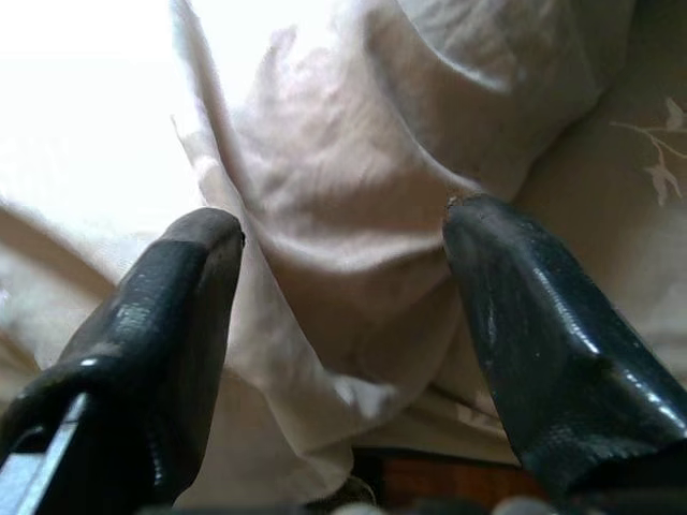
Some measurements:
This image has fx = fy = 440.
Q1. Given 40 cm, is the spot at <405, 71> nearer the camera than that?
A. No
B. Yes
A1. B

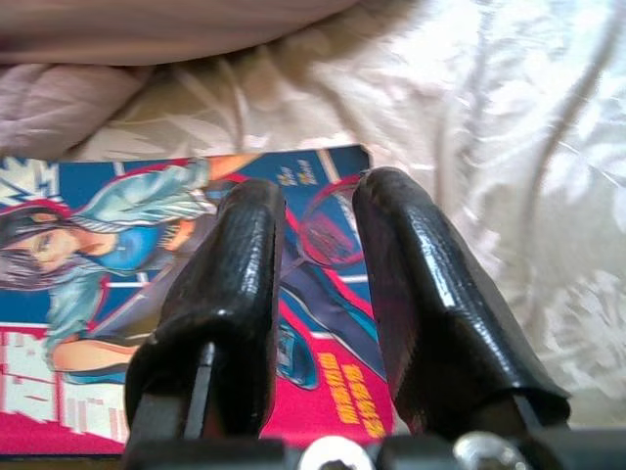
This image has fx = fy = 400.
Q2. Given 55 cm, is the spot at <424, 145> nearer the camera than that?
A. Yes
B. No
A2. A

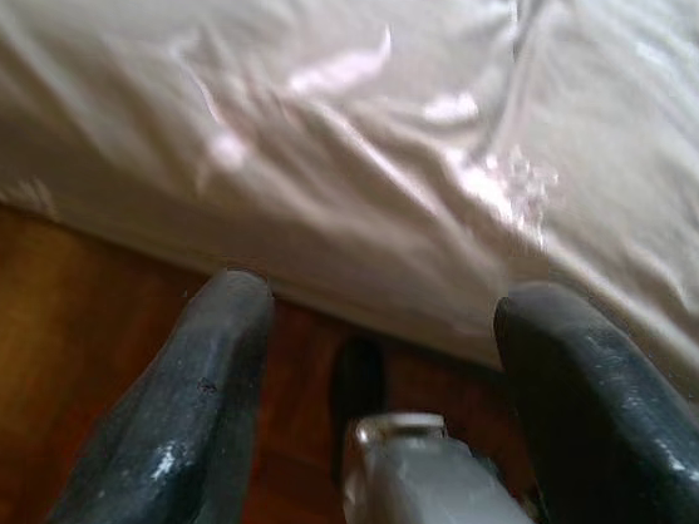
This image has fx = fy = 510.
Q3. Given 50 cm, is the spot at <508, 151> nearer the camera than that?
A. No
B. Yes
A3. B

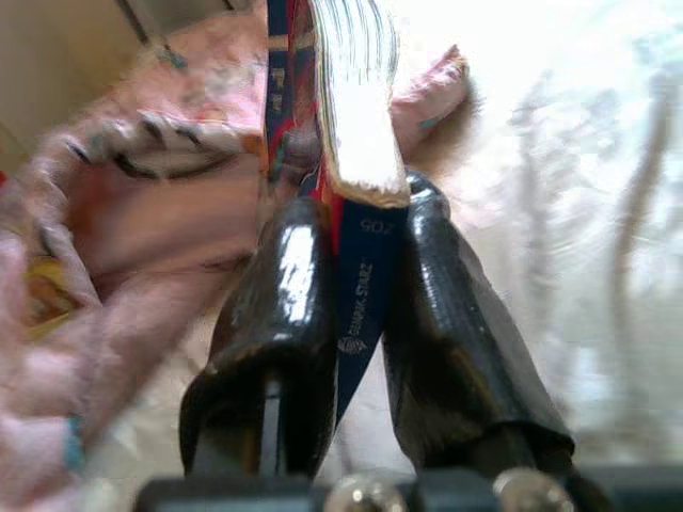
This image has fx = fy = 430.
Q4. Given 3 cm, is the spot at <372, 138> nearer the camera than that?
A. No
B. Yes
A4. A

